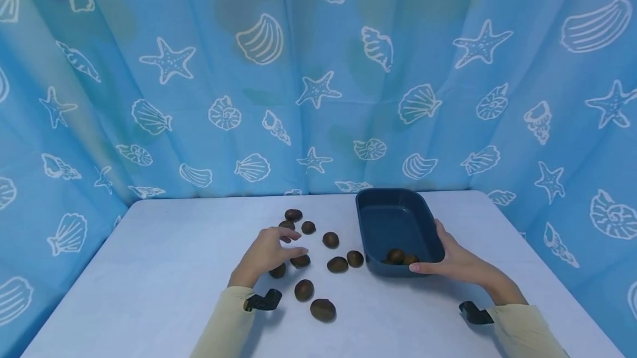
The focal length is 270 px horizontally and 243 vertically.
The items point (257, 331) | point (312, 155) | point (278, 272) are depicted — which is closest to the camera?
point (257, 331)

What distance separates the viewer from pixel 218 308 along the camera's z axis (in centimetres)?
41.9

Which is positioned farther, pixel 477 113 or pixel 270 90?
pixel 477 113

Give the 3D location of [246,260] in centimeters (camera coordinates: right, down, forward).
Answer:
(-12.8, 16.0, 48.1)

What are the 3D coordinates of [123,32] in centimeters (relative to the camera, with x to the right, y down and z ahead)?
(-35.4, -29.4, 46.6)

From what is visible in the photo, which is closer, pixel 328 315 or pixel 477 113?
pixel 328 315

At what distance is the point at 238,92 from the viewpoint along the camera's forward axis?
1.925 feet

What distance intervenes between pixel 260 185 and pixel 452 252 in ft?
1.626

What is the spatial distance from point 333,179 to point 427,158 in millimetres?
248

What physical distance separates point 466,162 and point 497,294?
389 millimetres

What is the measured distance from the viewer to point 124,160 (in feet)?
2.239

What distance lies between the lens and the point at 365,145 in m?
0.679

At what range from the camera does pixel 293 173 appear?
0.737 meters

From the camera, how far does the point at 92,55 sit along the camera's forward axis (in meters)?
0.503

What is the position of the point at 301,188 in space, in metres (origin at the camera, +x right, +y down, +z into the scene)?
(-0.049, 0.030, 0.773)

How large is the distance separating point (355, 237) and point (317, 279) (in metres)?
0.154

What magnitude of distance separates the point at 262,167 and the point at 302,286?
1.136 feet

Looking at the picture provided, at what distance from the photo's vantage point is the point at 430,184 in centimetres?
78.5

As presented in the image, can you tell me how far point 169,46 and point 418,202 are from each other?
0.651 metres

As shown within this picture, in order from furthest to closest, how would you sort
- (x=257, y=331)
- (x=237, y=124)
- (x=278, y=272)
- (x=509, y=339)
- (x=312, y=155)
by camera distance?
(x=312, y=155) → (x=237, y=124) → (x=278, y=272) → (x=257, y=331) → (x=509, y=339)

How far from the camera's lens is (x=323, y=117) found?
638 mm

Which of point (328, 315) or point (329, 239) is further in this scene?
point (329, 239)

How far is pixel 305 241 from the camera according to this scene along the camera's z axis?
645 millimetres
